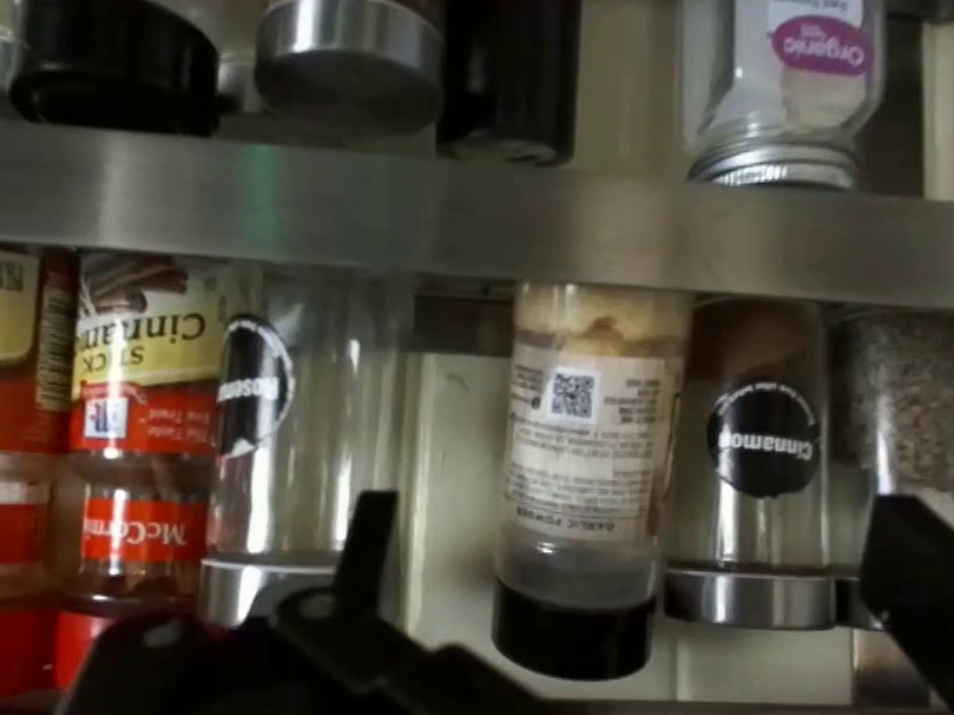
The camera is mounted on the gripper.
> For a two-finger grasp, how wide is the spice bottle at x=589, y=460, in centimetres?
3.5 cm
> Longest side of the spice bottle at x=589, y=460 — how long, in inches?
3.3 in
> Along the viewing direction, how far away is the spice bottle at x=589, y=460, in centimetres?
18.3 cm
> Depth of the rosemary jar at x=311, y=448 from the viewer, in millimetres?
186 mm
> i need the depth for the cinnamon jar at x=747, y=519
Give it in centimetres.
22.5 cm
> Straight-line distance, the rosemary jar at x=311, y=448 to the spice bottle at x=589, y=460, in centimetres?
5.9 cm
